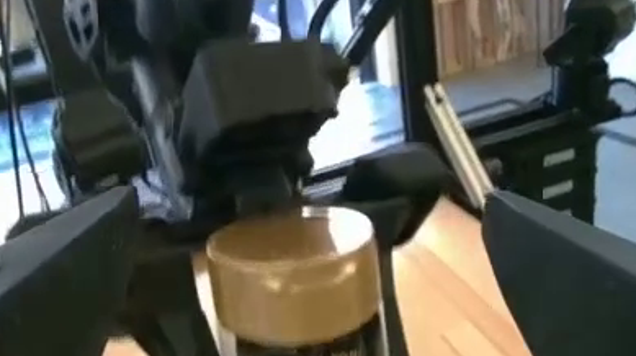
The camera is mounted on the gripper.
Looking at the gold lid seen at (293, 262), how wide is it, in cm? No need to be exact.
5 cm
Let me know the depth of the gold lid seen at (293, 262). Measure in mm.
155 mm
